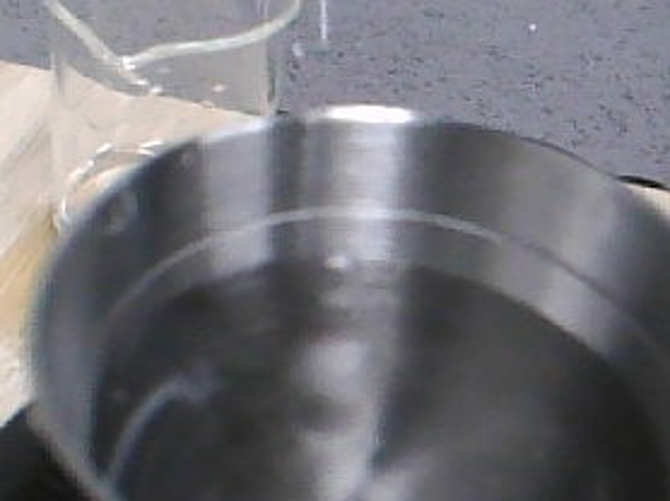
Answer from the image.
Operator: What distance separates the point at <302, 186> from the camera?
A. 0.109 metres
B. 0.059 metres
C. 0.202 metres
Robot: A
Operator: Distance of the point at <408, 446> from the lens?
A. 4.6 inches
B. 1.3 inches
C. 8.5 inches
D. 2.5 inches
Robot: A
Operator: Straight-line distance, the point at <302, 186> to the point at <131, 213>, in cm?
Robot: 1.7 centimetres
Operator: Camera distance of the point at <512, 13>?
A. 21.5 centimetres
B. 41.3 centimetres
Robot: B
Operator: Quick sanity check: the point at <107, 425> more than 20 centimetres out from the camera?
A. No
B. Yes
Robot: A
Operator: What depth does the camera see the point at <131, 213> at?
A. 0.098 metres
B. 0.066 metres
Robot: A
